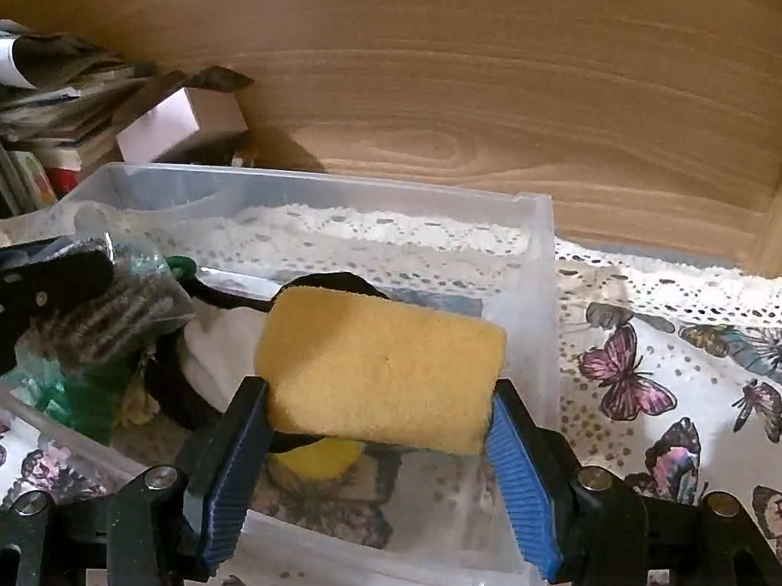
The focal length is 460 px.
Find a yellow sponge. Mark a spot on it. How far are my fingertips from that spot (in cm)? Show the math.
Where the fingertips would meet: at (377, 404), depth ≈ 12.9 cm
Yellow sponge: at (355, 368), depth ≈ 11.3 cm
Forward = object depth − fingertip depth = 11.3 − 12.9 = -1.6 cm
Right of the fingertips ≈ -0.6 cm
Down from the fingertips ≈ -1.4 cm
Total distance = √(forward² + right² + down²) = √((-1.6)² + (-0.6)² + (-1.4)²) = 2.2 cm
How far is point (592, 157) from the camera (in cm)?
29.9
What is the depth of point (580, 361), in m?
0.208
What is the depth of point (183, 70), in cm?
32.5
